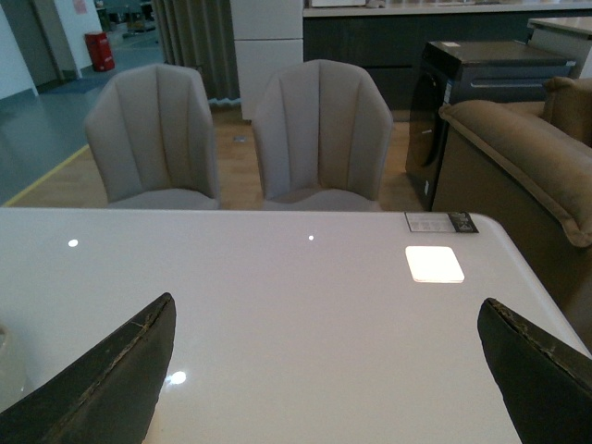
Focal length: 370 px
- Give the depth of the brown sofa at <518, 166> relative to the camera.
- 1.257m
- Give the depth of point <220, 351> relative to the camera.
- 0.515m
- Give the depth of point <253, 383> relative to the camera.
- 0.475m
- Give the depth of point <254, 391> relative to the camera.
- 0.466m
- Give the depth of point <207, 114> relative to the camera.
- 1.287m
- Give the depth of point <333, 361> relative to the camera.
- 0.504m
